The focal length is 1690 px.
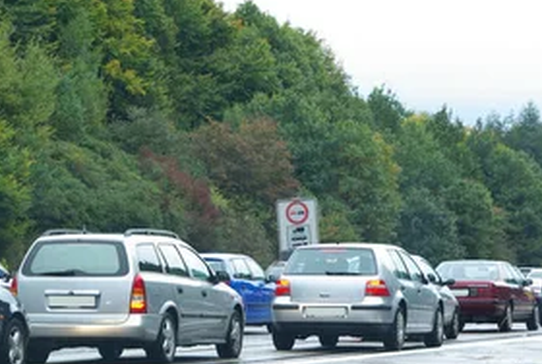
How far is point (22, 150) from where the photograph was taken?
67481 mm

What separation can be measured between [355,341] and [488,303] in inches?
247

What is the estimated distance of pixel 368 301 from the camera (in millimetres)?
24923

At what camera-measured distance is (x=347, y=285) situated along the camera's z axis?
81.9 ft

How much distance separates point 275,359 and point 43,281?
4.05 metres

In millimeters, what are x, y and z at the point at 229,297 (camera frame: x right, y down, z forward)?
(-572, 1584, 23227)

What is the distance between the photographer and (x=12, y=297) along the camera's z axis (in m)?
18.3

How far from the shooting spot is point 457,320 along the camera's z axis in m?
31.8

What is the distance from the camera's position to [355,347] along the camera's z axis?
2703 centimetres

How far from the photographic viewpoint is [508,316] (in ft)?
117

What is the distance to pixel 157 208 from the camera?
74.9 meters

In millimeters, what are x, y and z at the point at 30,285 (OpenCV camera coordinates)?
(-2899, 1245, 20261)

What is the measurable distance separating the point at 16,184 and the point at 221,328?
41056 mm

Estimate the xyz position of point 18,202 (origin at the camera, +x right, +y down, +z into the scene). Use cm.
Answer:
(-936, 75, 6248)

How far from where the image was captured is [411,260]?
27742mm

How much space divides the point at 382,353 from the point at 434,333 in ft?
9.58

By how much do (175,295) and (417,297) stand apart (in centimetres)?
657

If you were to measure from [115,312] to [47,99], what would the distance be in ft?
182
